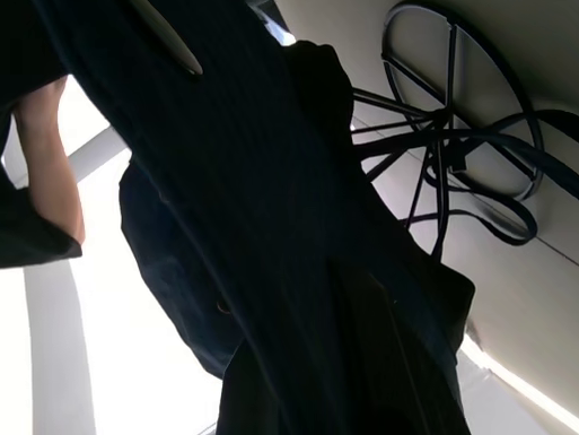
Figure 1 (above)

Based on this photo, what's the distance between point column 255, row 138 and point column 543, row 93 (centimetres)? Estimated: 15.7 centimeters.
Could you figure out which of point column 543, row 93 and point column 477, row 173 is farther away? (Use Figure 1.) That's point column 477, row 173.
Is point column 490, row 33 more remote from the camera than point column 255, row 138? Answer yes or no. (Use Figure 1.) Yes
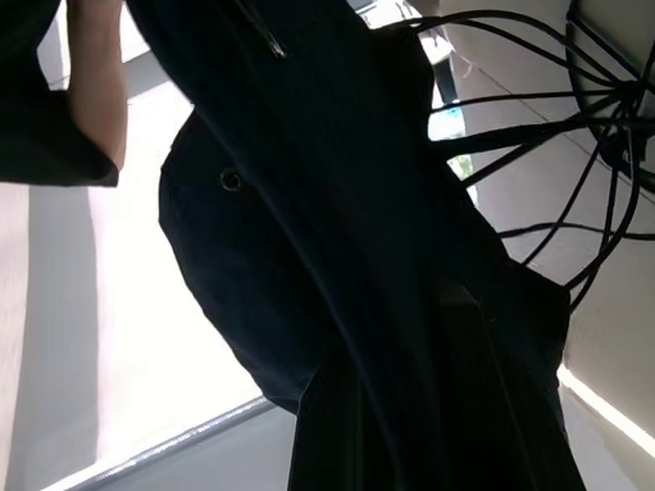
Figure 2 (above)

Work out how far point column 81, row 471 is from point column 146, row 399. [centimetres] ~15.2 centimeters
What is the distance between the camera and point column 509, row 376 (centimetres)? Around 6.9 centimeters.
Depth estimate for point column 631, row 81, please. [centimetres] About 26.1 centimeters.
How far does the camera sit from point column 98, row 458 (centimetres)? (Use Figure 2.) Depth: 87.9 centimeters.
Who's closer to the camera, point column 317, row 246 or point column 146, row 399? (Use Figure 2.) Point column 317, row 246 is closer.
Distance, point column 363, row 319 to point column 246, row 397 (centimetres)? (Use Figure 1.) Just about 2.2 centimeters.
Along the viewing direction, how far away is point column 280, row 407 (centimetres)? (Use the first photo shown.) 6.1 centimeters.
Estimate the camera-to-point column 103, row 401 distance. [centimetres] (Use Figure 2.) The depth is 93.1 centimeters.
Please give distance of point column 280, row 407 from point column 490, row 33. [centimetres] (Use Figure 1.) About 19.5 centimeters.
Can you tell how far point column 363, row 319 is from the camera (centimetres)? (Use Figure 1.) 7.2 centimeters from the camera.
